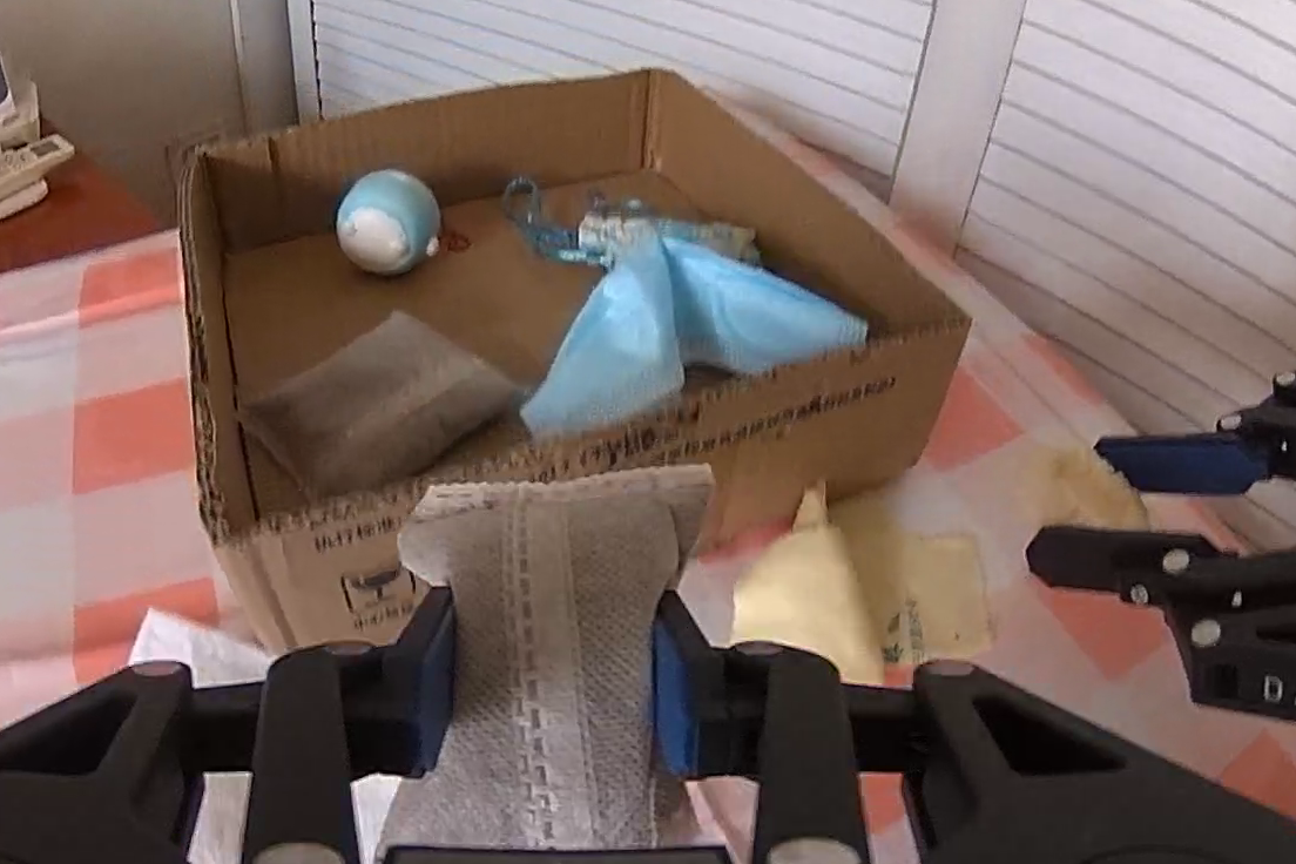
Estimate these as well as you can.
If this photo were turned upside down, which would then appear higher in it: the blue-and-white round toy or the grey fabric pouch? Answer in JSON.
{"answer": "the grey fabric pouch"}
Going left to right through the image, is the blue face mask the first of the blue face mask and the blue-and-white round toy you would count? Answer in JSON.
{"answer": "no"}
To tow the blue-and-white round toy toward the nearer side edge of the picture, do you pull it right? Answer in JSON.
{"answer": "no"}
Suppose the image is rotated 180 degrees. Which of the blue face mask or the grey fabric pouch would end up nearer the bottom edge? Answer in JSON.
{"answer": "the blue face mask"}
Would the blue face mask need a longer hook than the grey fabric pouch to pull it in to the camera? Answer in JSON.
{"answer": "yes"}
